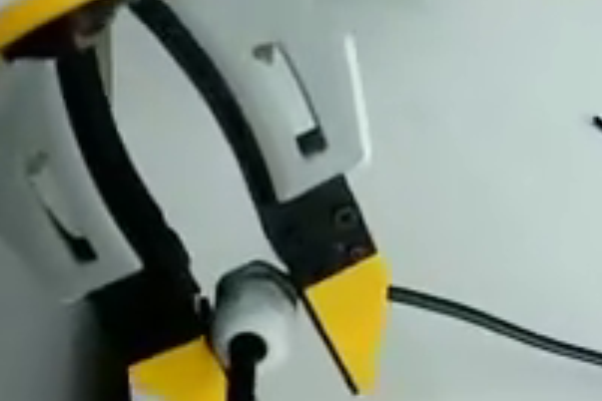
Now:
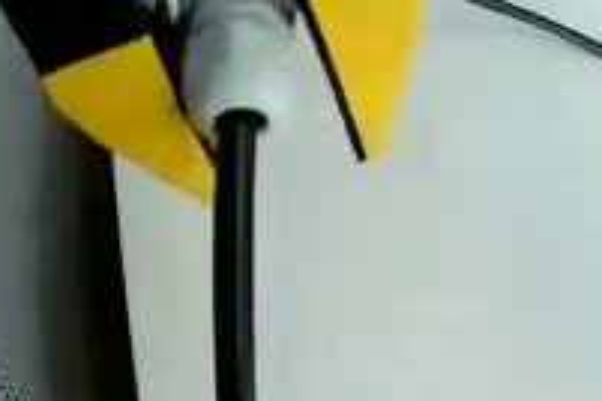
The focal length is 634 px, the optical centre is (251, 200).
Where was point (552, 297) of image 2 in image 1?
out of view
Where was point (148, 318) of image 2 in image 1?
out of view
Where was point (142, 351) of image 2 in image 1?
out of view
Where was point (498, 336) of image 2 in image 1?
out of view
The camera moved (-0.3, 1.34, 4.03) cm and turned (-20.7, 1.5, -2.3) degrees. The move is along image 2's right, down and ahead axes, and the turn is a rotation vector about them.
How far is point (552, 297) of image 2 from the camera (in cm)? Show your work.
Same point in image 1: out of view, so can't triangulate
Estimated depth ≈ 22.1 cm
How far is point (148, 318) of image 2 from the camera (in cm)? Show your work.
Same point in image 1: out of view, so can't triangulate
Estimated depth ≈ 20.1 cm
